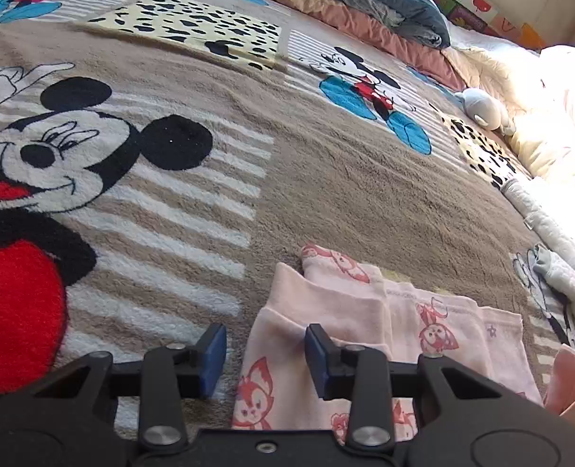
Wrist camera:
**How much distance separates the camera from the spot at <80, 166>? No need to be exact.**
roughly 19 cm

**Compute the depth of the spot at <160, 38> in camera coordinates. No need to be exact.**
roughly 36 cm

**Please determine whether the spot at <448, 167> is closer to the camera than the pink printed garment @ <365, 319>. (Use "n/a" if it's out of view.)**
no

